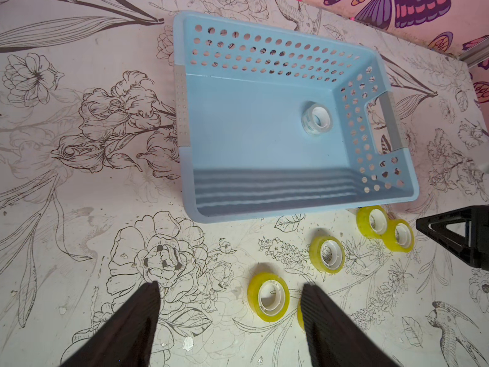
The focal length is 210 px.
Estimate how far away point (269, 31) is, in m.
0.251
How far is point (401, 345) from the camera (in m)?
0.300
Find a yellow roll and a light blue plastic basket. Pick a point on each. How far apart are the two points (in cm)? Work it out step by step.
Yellow roll: pixel (267, 287), depth ≈ 26.4 cm
Light blue plastic basket: pixel (253, 73), depth ≈ 30.9 cm
Gap across the image ≈ 27.5 cm
Depth gap = 30.9 − 26.4 = 4.5 cm
Total distance = √(gap across the image² + depth gap²) = √(27.5² + 4.5²) = 27.9 cm
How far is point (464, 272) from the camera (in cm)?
37.0
